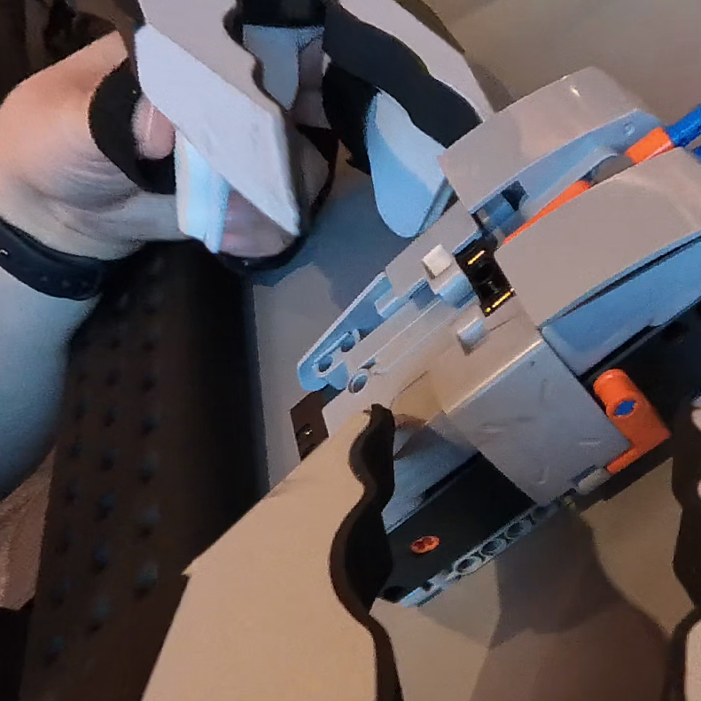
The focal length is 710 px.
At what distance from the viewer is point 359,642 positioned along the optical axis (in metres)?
0.079

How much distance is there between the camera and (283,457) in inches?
9.97

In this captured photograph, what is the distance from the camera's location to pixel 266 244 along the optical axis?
0.981 ft

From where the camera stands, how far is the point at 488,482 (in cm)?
15.0

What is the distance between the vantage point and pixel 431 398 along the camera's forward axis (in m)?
0.147

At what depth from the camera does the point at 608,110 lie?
14.7 cm

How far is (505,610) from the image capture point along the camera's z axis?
0.522 ft

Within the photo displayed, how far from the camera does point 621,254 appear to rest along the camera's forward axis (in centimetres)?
12.1

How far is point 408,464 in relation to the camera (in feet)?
0.481
